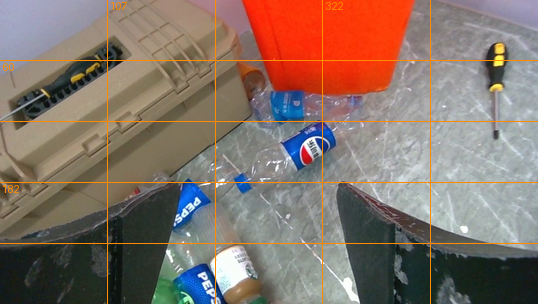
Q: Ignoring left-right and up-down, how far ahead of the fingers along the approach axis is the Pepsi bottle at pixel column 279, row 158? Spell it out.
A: Eighteen centimetres.
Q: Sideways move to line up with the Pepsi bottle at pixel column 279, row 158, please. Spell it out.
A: Right: two centimetres.
